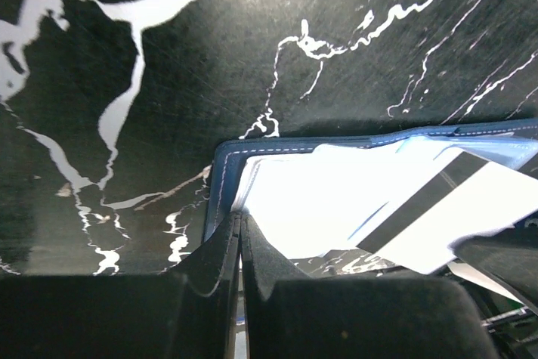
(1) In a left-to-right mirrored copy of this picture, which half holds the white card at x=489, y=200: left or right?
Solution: left
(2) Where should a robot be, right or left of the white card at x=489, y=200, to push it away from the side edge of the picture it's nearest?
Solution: right
